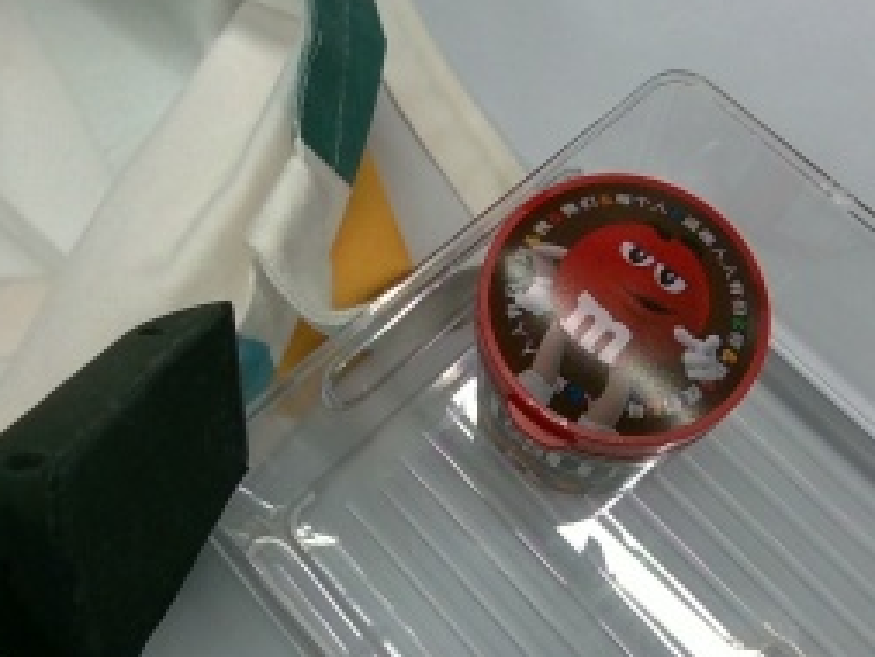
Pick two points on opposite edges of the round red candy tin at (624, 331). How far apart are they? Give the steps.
Real size ≈ 6.2 cm
Edges: (479, 331), (766, 331)
Size in the image = 766 − 479 = 287 px
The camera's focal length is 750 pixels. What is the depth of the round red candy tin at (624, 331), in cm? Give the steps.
Distance = focal length × real size / size in the image = 750 × 6.2 / 287 = 16.2 cm
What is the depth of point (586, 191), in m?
0.17
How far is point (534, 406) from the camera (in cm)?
15.5
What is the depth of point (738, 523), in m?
0.22
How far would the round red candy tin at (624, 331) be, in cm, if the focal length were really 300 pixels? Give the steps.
Distance = focal length × real size / size in the image = 300 × 6.2 / 287 = 6.5 cm
